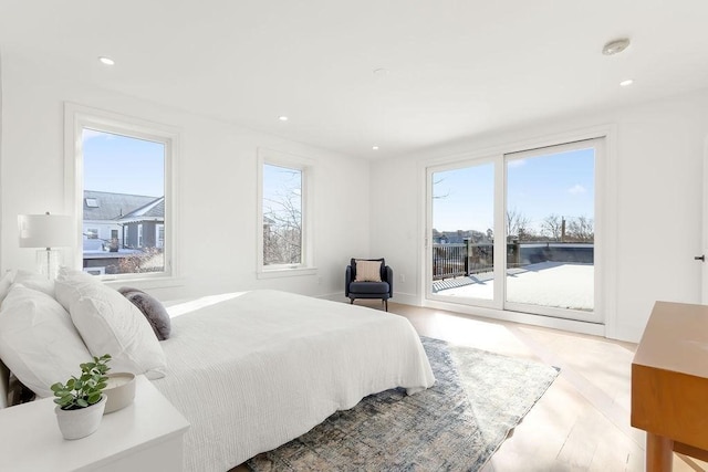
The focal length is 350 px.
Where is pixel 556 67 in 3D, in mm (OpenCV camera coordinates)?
(1674, -1387, 2855)

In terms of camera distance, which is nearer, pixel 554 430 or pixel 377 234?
pixel 554 430

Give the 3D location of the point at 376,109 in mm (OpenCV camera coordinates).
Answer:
(248, -1379, 3787)

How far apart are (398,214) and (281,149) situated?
219 cm

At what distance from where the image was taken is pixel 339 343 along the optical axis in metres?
1.96

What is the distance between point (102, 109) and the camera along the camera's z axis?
3.31m

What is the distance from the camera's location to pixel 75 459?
742 millimetres

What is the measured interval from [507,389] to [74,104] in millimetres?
4356

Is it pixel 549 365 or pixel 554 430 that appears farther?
pixel 549 365

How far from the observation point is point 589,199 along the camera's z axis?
406 cm

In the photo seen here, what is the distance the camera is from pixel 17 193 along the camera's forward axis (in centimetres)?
289

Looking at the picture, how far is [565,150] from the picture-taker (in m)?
4.20

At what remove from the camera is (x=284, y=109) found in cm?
381

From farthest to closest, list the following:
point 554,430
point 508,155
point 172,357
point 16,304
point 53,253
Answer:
point 508,155, point 53,253, point 554,430, point 172,357, point 16,304

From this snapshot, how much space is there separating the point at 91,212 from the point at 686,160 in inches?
231

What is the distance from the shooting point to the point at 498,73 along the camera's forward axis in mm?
2951

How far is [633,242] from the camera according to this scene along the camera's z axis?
3.66 metres

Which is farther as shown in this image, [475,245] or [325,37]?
[475,245]

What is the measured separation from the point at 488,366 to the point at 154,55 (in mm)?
3669

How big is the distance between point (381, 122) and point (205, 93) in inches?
76.7

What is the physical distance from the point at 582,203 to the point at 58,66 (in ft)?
17.7

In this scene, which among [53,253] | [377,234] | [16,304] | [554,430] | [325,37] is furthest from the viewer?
[377,234]

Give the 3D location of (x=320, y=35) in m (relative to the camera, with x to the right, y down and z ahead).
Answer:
(-0.24, -1.40, 2.42)
